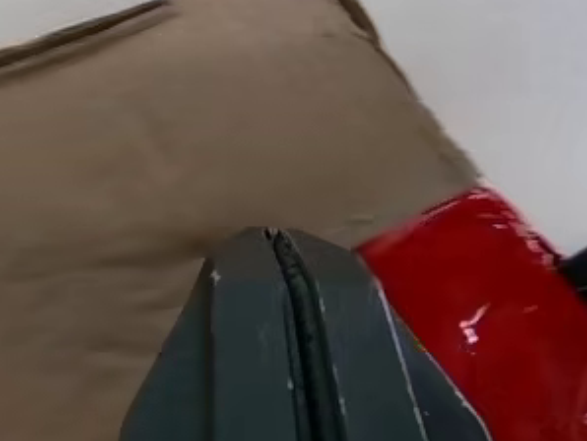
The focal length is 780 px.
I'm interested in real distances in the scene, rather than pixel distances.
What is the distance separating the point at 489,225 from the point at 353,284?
45mm

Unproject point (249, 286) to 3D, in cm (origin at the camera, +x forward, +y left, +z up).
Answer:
(7.9, 0.5, -0.7)

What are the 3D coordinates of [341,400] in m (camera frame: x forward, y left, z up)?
(0.064, -0.004, -0.015)

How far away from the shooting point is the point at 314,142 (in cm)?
11.9

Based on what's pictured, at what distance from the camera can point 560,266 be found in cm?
11.9

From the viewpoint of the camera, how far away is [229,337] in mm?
70

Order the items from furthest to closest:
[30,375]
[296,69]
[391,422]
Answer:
[296,69]
[30,375]
[391,422]

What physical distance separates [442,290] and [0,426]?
6.2 centimetres

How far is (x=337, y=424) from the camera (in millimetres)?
63

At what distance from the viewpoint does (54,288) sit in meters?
0.10

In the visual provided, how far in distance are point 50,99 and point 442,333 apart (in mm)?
64

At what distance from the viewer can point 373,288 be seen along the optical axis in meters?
0.08

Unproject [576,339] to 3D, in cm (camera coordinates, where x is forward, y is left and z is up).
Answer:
(11.1, -3.9, -1.6)

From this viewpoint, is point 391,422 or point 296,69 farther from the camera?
point 296,69

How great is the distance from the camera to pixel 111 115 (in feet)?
0.36

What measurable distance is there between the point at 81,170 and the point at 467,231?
5.7 cm

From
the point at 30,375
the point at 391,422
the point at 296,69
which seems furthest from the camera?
the point at 296,69

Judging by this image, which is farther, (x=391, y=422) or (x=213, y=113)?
(x=213, y=113)

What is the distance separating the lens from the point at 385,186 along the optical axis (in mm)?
119

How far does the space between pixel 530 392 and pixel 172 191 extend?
5.5cm

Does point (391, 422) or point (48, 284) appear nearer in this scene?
point (391, 422)

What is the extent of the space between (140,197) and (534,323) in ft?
0.19

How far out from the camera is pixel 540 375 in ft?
0.35
